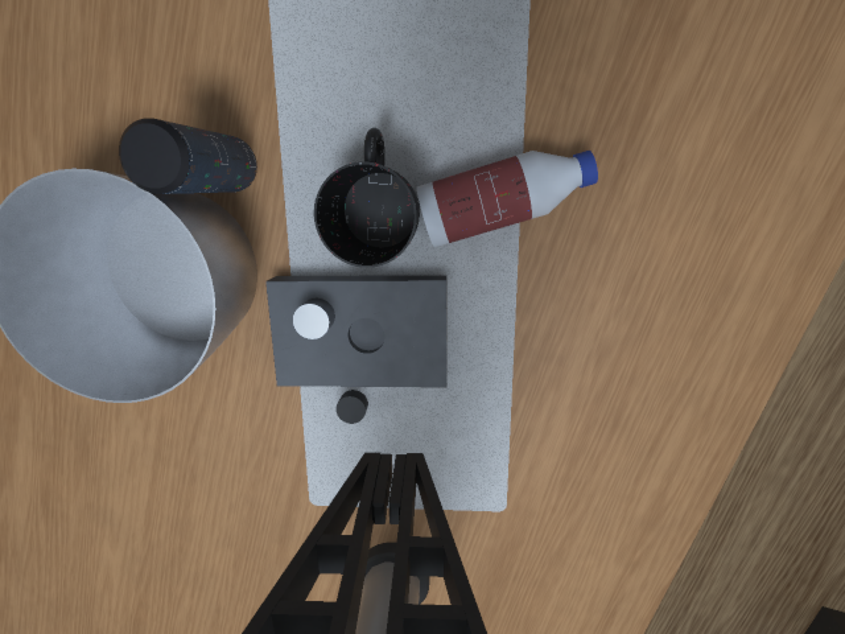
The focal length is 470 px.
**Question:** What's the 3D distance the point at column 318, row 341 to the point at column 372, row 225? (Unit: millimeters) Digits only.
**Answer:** 131

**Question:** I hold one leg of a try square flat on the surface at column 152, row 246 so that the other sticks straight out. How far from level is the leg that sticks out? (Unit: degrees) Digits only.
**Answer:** 90

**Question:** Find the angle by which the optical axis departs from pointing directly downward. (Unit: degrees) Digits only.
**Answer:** 16

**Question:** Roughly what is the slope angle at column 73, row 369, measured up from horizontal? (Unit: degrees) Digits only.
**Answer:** 84

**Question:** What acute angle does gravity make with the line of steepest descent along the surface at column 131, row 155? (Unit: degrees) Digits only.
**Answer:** 90

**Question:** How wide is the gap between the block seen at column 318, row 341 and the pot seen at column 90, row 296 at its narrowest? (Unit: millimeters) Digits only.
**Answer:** 15

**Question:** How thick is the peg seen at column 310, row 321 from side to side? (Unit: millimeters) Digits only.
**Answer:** 35

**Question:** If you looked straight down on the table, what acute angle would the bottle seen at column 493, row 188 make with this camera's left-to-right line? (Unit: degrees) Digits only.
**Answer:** 17

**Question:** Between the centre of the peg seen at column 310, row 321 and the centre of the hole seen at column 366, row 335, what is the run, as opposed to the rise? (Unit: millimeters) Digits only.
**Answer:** 53

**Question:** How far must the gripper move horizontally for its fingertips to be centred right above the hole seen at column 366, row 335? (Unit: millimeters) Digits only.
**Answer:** 116

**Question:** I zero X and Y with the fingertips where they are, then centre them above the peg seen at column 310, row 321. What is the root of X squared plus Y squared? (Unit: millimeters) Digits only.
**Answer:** 140

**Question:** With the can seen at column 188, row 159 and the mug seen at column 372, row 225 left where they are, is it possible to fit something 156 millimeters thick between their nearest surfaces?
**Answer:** no

